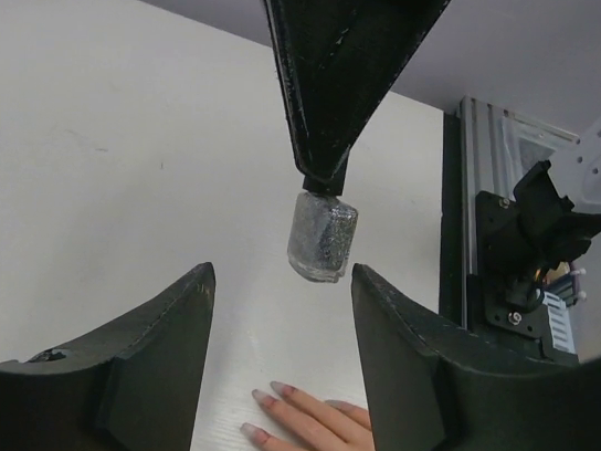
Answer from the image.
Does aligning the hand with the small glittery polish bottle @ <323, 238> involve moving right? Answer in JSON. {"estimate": true}
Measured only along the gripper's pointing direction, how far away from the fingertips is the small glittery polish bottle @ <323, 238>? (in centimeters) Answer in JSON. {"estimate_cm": 1.5}
